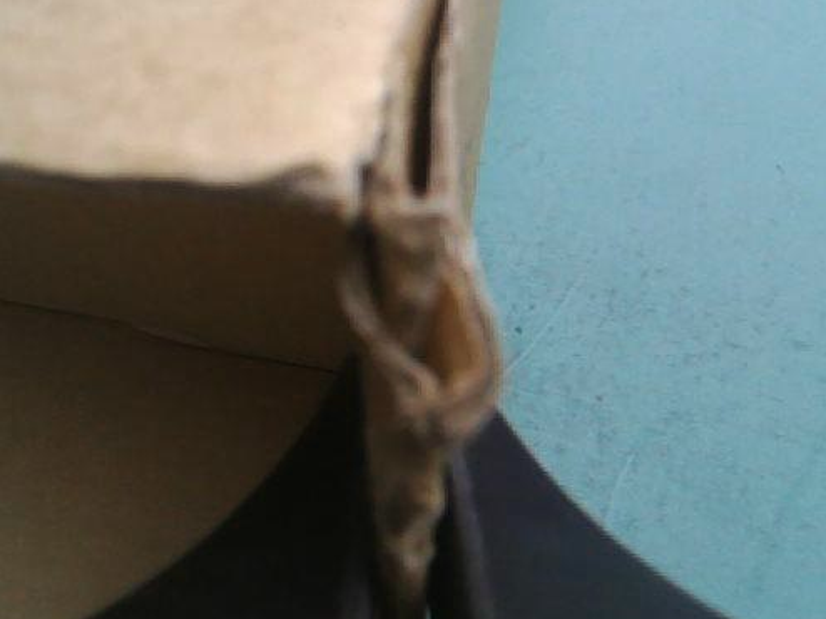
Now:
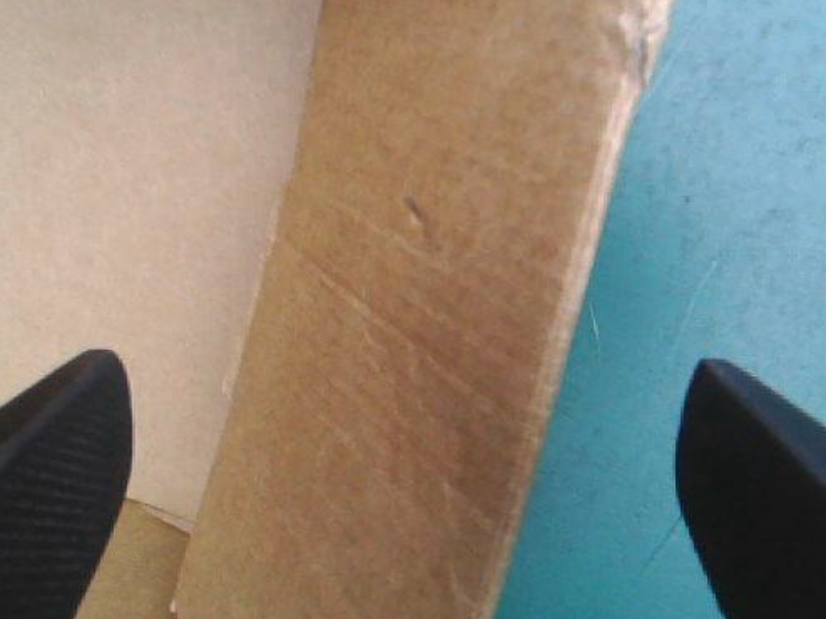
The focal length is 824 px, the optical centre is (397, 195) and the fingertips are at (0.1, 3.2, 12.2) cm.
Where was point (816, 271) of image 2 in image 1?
[720, 469]
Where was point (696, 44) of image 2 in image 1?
[593, 278]
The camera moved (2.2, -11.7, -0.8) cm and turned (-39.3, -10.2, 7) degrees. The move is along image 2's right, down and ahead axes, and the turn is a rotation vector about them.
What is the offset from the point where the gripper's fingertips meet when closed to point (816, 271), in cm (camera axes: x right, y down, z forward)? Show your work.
Match in image 1: (720, 469)
Lens distortion: small
Corrected for the turn = (720, 469) rotated by (39.3, 10.2, -7) degrees = (921, -181)
Shift in y = -181 - 271 = -452 px
Pixels from centre = -181 - 195 = -376 px
Depth = (focal length * move down - pixels from centre * move ahead) / shift = (824 * (-11.7) - (-376) * (-0.8)) / (-452) = (-9640.8 - 300.8) / (-452) = -9941.6 / (-452) = 22.0 cm
Right of the camera = (x - centre x) * depth / focal length = (816 - 397) * 22.0 / 824 = 11.2 cm
Down from the camera = (y - centre y) * depth / focal length = (271 - 195) * 22.0 / 824 = 2.0 cm
Offset = (right, down, depth) - fingertips = (11.2, 2.0, 22.0) - (0.1, 3.2, 12.2) = (11.1, -1.2, 9.8) cm
Between the fingers? no
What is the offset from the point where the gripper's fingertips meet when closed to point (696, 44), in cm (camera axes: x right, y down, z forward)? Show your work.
Match in image 1: (593, 278)
Lens distortion: small
Corrected for the turn = (593, 278) rotated by (39.3, 10.2, -7) degrees = (794, -417)
Shift in y = -417 - 44 = -461 px
Pixels from centre = -417 - 195 = -612 px
Depth = (focal length * move down - pixels from centre * move ahead) / shift = (824 * (-11.7) - (-612) * (-0.8)) / (-461) = (-9640.8 - 489.6) / (-461) = -10130.4 / (-461) = 22.0 cm
Right of the camera = (x - centre x) * depth / focal length = (696 - 397) * 22.0 / 824 = 8.0 cm
Down from the camera = (y - centre y) * depth / focal length = (44 - 195) * 22.0 / 824 = -4.0 cm
Offset = (right, down, depth) - fingertips = (8.0, -4.0, 22.0) - (0.1, 3.2, 12.2) = (7.9, -7.2, 9.8) cm
Between the fingers? no
